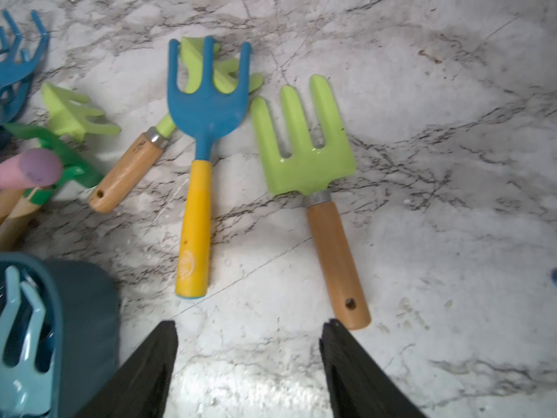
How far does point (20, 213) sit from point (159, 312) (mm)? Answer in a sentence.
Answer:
The distance of point (159, 312) from point (20, 213) is about 165 mm.
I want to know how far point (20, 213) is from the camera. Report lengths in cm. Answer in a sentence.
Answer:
The range from the camera to point (20, 213) is 19.5 cm.
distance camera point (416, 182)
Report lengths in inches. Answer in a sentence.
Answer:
The distance from the camera to point (416, 182) is 7.6 in.
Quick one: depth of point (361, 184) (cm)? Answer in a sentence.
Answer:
The distance between the lens and point (361, 184) is 19.7 cm.
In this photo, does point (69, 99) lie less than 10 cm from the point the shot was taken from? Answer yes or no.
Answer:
no
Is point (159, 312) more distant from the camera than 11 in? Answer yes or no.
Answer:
no
